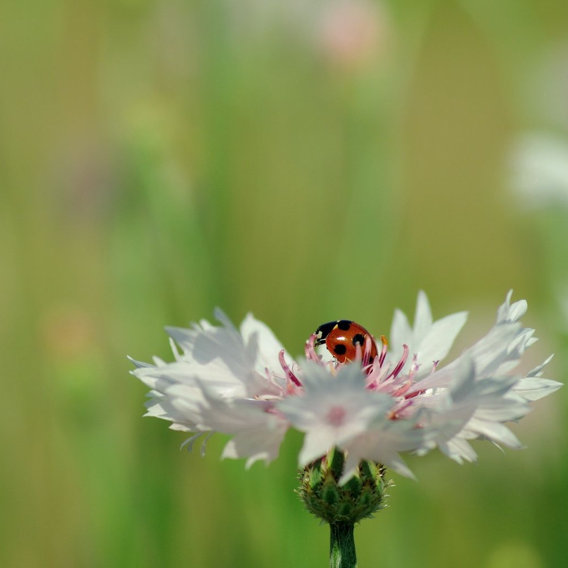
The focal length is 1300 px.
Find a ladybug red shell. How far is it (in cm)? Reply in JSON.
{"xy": [344, 339], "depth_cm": 14.4}
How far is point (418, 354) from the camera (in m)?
0.153
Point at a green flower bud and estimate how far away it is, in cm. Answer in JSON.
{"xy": [345, 494], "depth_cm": 13.3}
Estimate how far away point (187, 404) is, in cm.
13.2
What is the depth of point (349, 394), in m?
0.125
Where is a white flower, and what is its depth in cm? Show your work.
Position in the image: (349, 391)
Edge pixels: (150, 395), (558, 384)
Size in the image = sqrt((558 - 150)^2 + (395 - 384)^2) = 408 px
Physical size: about 4.2 cm
Depth = focal length * physical size / size in the image = 1300 * 4.2 / 408 = 13.4 cm
